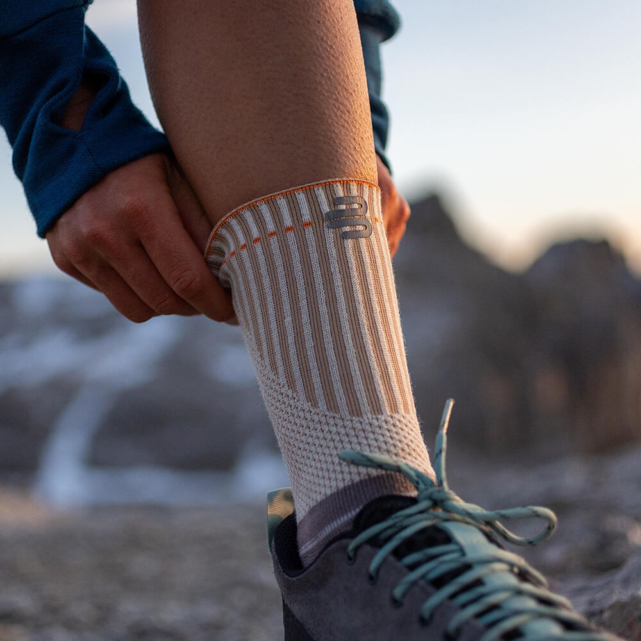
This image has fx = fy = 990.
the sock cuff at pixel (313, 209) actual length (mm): 93
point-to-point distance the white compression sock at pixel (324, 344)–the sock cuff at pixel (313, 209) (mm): 70
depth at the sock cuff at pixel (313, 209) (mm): 510
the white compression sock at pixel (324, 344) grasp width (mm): 76
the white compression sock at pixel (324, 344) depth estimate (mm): 501
